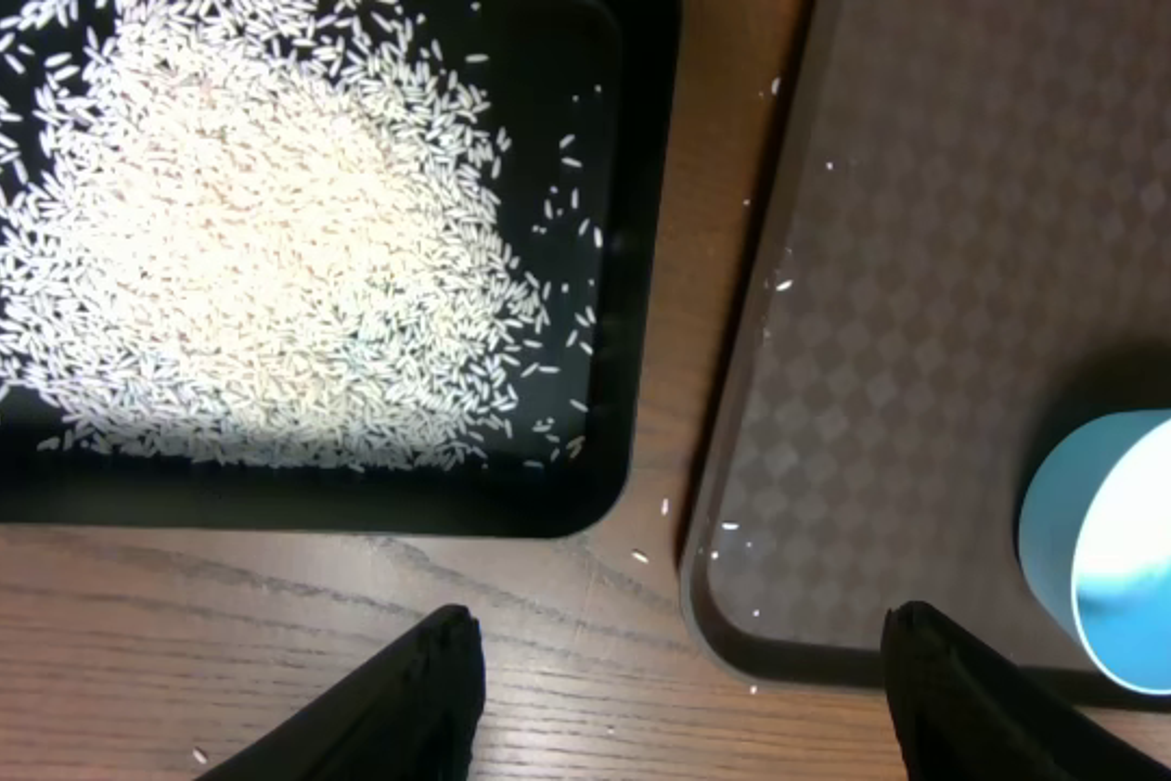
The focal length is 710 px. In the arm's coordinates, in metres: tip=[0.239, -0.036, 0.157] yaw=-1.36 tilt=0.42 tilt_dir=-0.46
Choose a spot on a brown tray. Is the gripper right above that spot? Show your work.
Brown tray: at (1054, 231)
Spot straight below the gripper: (552, 425)
Gap right in the image ≈ 0.208 m
Gap up in the image ≈ 0.076 m
Image right, in the arm's axes = (cos(yaw), sin(yaw)) = (cos(-1.36), sin(-1.36)) = (0.209, -0.978)
Image up, in the arm's axes = (-sin(yaw), cos(yaw)) = (0.978, 0.209)
Move = gap right · image right + gap up · image up = 0.208 · (0.209, -0.978) + 0.076 · (0.978, 0.209) = (0.118, -0.188) m
Target = tip + move = (0.239, -0.036) + (0.118, -0.188) = (0.357, -0.224) m
Distance to move = √(0.118² + (-0.188)²) = 0.222 m
Lined up (within 0.02 m)? 0.222 ≥ 0.02, so no
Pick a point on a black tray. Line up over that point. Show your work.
Black tray: at (564, 46)
Spot straight below the gripper: (552, 425)
Gap right in the image ≈ 0.004 m
Gap up in the image ≈ 0.130 m
Image right, in the arm's axes = (cos(yaw), sin(yaw)) = (cos(-1.36), sin(-1.36)) = (0.209, -0.978)
Image up, in the arm's axes = (-sin(yaw), cos(yaw)) = (0.978, 0.209)
Move = gap right · image right + gap up · image up = 0.004 · (0.209, -0.978) + 0.130 · (0.978, 0.209) = (0.128, 0.023) m
Target = tip + move = (0.239, -0.036) + (0.128, 0.023) = (0.367, -0.013) m
Distance to move = √(0.128² + 0.023²) = 0.130 m
Lined up to begin with (within 0.02 m)? 0.130 ≥ 0.02, so no
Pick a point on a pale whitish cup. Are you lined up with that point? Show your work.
Pale whitish cup: at (1165, 517)
Spot straight below the gripper: (552, 425)
Gap right in the image ≈ 0.279 m
Gap up in the image ≈ -0.052 m
Image right, in the arm's axes = (cos(yaw), sin(yaw)) = (cos(-1.36), sin(-1.36)) = (0.209, -0.978)
Image up, in the arm's axes = (-sin(yaw), cos(yaw)) = (0.978, 0.209)
Move = gap right · image right + gap up · image up = 0.279 · (0.209, -0.978) + (-0.052) · (0.978, 0.209) = (0.007, -0.284) m
Target = tip + move = (0.239, -0.036) + (0.007, -0.284) = (0.246, -0.320) m
Distance to move = √(0.007² + (-0.284)²) = 0.284 m
Lined up (within 0.02 m)? 0.284 ≥ 0.02, so no
